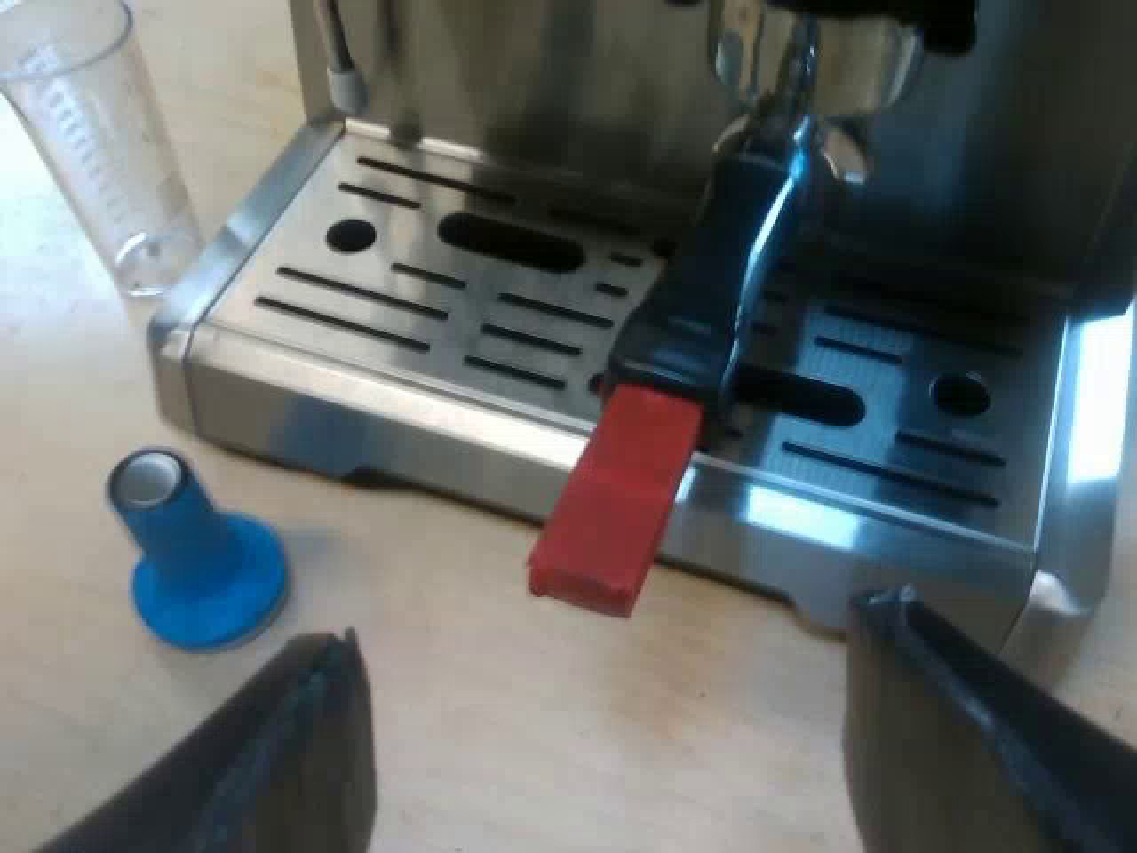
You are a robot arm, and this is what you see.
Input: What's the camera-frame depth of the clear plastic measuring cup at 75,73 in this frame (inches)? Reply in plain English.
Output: Somewhere near 14.5 inches.
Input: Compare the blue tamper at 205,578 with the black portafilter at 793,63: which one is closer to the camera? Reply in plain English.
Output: The black portafilter.
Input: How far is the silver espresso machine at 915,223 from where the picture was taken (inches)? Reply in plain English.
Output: Somewhere near 15.0 inches.
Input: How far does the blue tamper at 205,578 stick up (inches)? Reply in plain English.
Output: It stands 2.8 inches high.
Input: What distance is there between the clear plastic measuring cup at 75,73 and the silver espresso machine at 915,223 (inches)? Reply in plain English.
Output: They're about 11.5 inches apart.
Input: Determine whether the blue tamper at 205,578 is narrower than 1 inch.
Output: no
